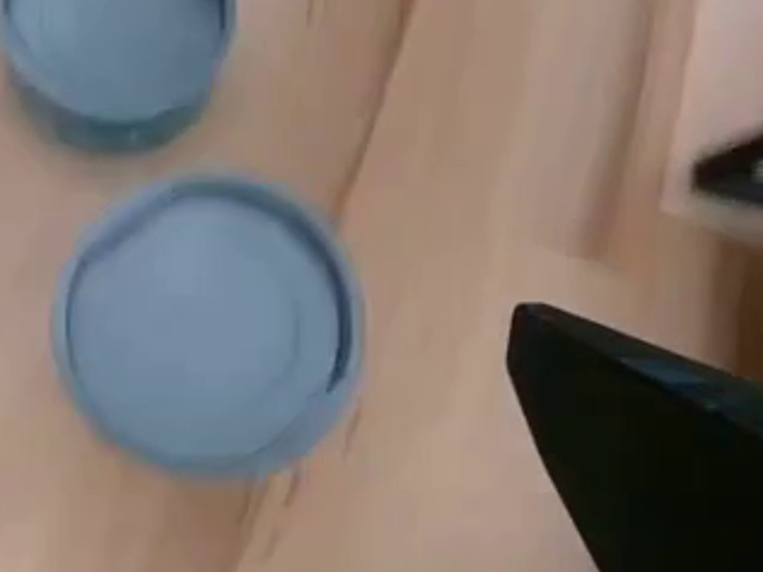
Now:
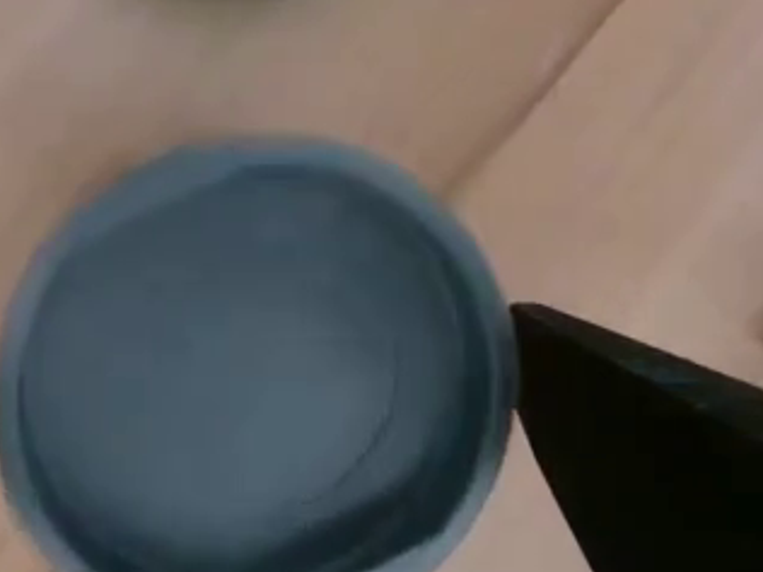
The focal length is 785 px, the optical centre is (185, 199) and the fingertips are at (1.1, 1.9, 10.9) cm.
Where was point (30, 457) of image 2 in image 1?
[92, 406]
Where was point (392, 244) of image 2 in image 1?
[263, 216]
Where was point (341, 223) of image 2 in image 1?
[232, 213]
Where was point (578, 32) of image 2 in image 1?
[369, 113]
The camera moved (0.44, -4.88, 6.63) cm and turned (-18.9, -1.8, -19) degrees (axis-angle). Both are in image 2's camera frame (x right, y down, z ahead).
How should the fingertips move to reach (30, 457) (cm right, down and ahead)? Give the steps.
Same point in image 1: (92, 406)
Lens distortion: small
Corrected for the turn = (92, 406) rotated by (18.9, 1.8, 19) degrees = (100, 111)
Disparity in y = 111 - 457 = -346 px
Pixels from centre = 111 - 199 = -88 px
Depth = (focal length × move down - pixels from centre × move ahead) / disparity = (785 × (-4.88) - (-88) × 6.63) / (-346) = (-3830.8 - (-583.44)) / (-346) = -3247.36 / (-346) = 9.4 cm
Right of the camera = (x - centre x) × depth / focal length = (30 - 185) × 9.4 / 785 = -1.9 cm
Down from the camera = (y - centre y) × depth / focal length = (457 - 199) × 9.4 / 785 = 3.1 cm
Offset = (right, down, depth) - fingertips = (-1.9, 3.1, 9.4) - (1.1, 1.9, 10.9) = (-3.0, 1.2, -1.5) cm
Between the fingers? maybe
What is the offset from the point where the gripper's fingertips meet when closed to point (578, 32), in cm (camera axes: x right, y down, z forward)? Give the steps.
Same point in image 1: (369, 113)
Lens distortion: small
Corrected for the turn = (369, 113) rotated by (18.9, 1.8, 19) degrees = (476, -88)
Disparity in y = -88 - 32 = -120 px
Pixels from centre = -88 - 199 = -287 px
Depth = (focal length × move down - pixels from centre × move ahead) / disparity = (785 × (-4.88) - (-287) × 6.63) / (-120) = (-3830.8 - (-1902.81)) / (-120) = -1927.99 / (-120) = 16.1 cm
Right of the camera = (x - centre x) × depth / focal length = (578 - 185) × 16.1 / 785 = 8.1 cm
Down from the camera = (y - centre y) × depth / focal length = (32 - 199) × 16.1 / 785 = -3.4 cm
Offset = (right, down, depth) - fingertips = (8.1, -3.4, 16.1) - (1.1, 1.9, 10.9) = (7.0, -5.3, 5.2) cm
Between the fingers? no
